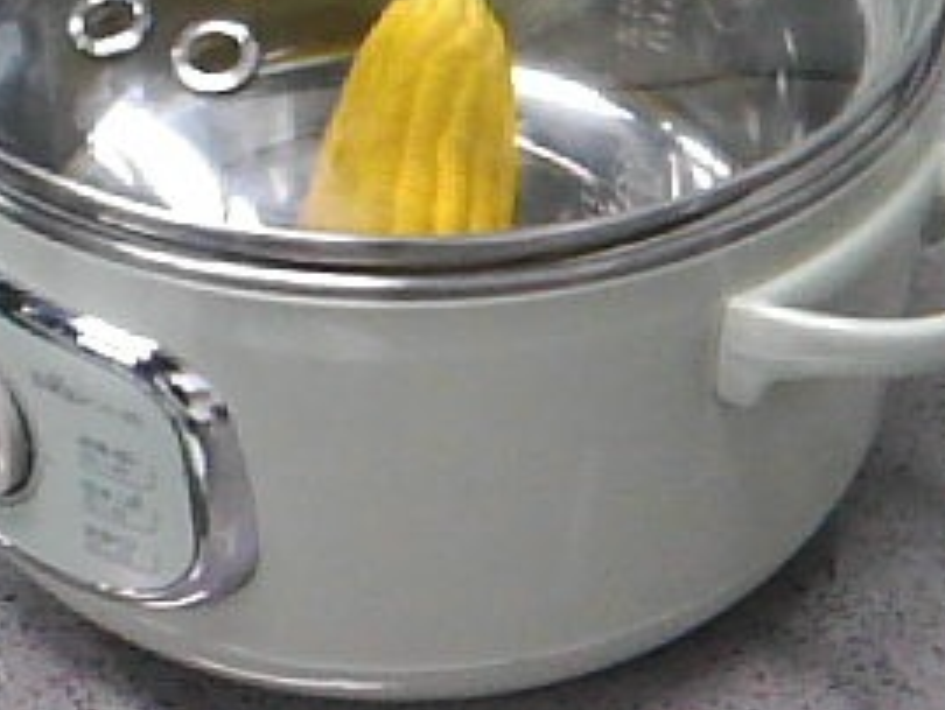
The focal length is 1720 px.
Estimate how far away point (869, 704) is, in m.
0.40
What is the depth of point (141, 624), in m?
0.36
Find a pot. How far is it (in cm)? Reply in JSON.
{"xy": [316, 459], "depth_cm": 31.9}
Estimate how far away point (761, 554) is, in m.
0.37
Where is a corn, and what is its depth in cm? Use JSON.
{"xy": [418, 152], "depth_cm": 39.4}
